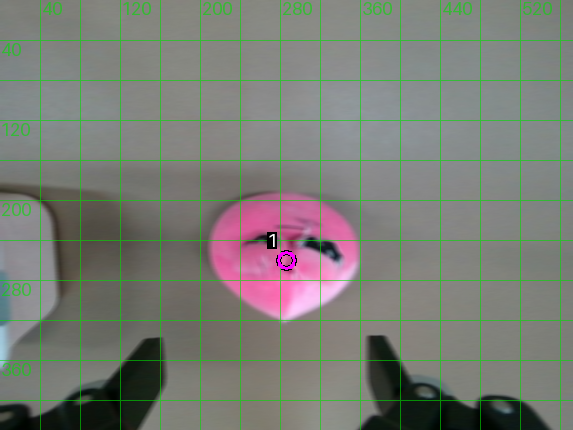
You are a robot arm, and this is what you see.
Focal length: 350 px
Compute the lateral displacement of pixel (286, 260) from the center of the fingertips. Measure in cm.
right: 1.0cm
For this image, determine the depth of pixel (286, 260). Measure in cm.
33.4cm
